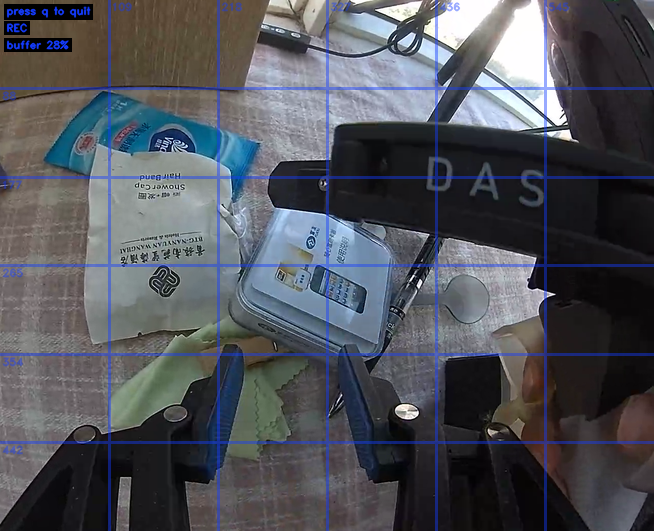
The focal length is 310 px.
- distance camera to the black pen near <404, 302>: 0.176 m
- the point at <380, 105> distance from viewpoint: 0.248 m
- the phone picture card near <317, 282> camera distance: 0.135 m
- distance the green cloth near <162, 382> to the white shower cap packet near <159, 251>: 0.058 m
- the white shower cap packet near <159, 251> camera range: 0.122 m
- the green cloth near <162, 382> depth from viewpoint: 0.115 m
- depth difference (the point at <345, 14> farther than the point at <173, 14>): 0.134 m
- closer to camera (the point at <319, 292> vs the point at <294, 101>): the point at <319, 292>
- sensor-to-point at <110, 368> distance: 0.114 m
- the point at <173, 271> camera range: 0.123 m
